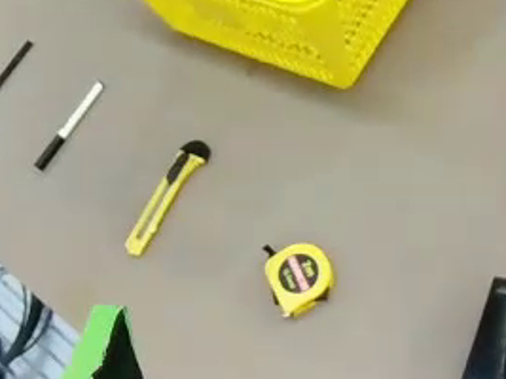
- Hey, how wide's the tape measure?
- 5.9 centimeters.
- Nearer to camera: the marker at (97, 88), or the tape measure?
- The tape measure.
- Please give distance of the tape measure at (300, 273) from the marker at (97, 88).
- 40.0 centimeters.
